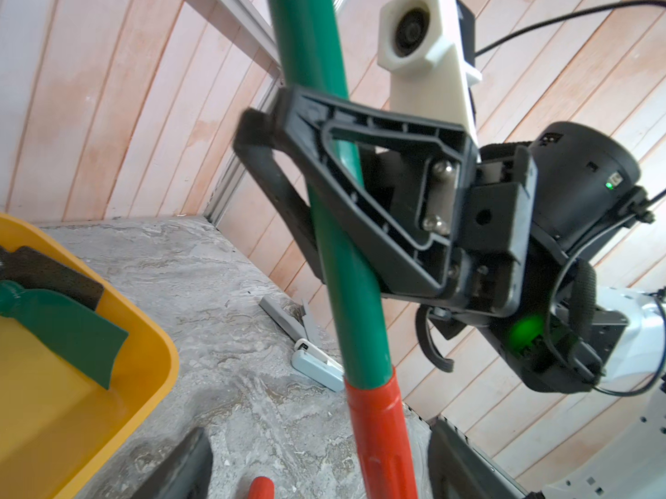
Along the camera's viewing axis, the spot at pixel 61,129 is 371 mm out.
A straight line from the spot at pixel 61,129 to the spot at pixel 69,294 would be 224 mm long.
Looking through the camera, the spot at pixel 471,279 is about 120 mm away.
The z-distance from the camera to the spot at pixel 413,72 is 157 mm.
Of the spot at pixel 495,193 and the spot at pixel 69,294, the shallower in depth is the spot at pixel 495,193.
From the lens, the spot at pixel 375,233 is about 98 mm away.
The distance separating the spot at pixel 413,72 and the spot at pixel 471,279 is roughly 101 mm.
